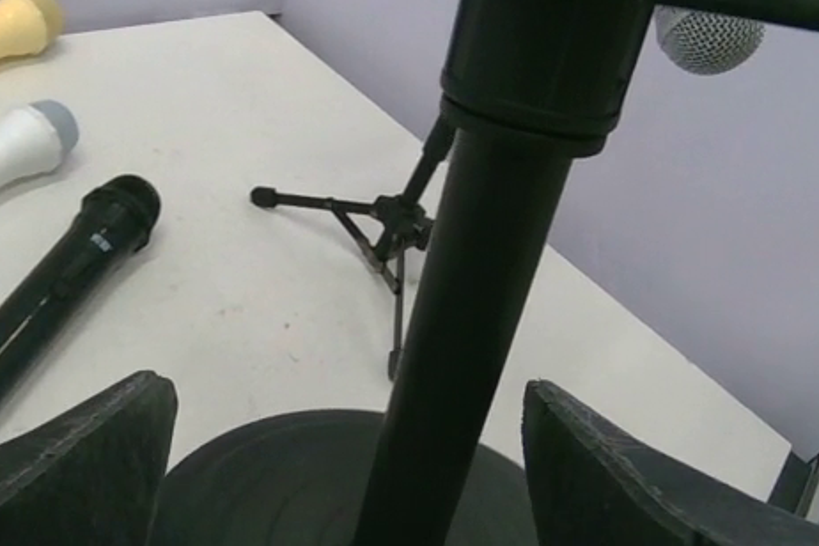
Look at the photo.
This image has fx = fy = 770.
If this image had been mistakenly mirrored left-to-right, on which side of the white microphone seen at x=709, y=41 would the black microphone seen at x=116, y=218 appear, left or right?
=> right
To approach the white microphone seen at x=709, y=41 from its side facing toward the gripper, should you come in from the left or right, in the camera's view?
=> left
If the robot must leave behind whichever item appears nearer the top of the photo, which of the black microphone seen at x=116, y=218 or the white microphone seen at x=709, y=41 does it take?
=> the black microphone
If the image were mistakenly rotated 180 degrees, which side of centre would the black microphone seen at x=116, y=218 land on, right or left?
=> right
